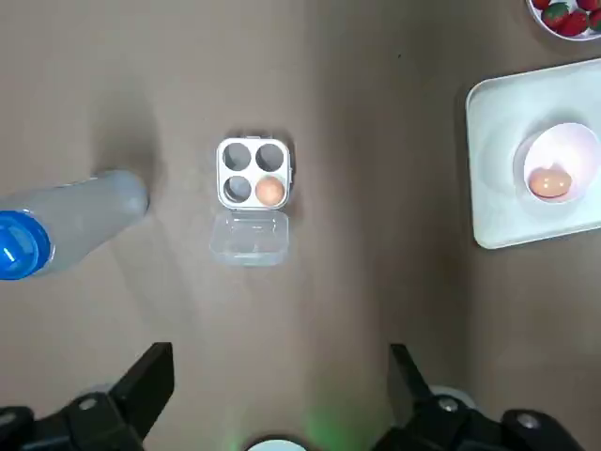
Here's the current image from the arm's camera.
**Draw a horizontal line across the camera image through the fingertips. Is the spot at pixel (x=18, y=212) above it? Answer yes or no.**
yes

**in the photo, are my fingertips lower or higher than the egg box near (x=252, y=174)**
lower

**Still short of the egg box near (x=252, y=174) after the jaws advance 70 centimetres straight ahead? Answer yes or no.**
no

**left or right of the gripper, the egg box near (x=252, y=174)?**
left

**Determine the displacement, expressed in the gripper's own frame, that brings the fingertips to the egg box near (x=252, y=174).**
left 7.1 centimetres, up 8.4 centimetres and forward 38.6 centimetres

